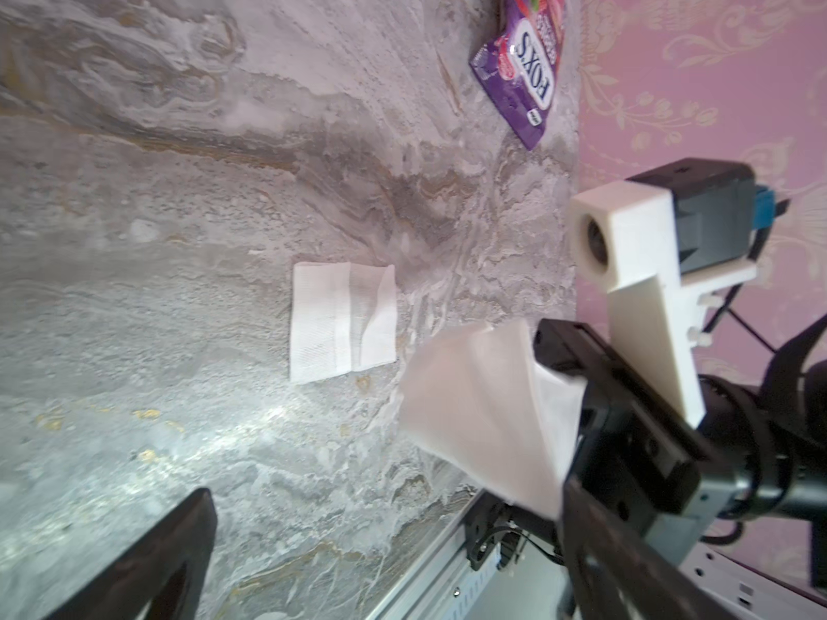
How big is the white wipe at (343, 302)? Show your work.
Real size ≈ 7.2 cm
Endpoints: (343, 263), (343, 373)
Apparent size = 373 - 263 = 110 px
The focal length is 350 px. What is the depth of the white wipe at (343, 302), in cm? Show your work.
Distance from the camera = focal length × real size / apparent size = 350 × 7.2 / 110 = 22.9 cm
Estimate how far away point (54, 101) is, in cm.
13.8
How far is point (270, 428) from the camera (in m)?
0.217
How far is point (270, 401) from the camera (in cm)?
21.5
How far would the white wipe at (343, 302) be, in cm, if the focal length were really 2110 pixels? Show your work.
Distance from the camera = focal length × real size / apparent size = 2110 × 7.2 / 110 = 138.1 cm
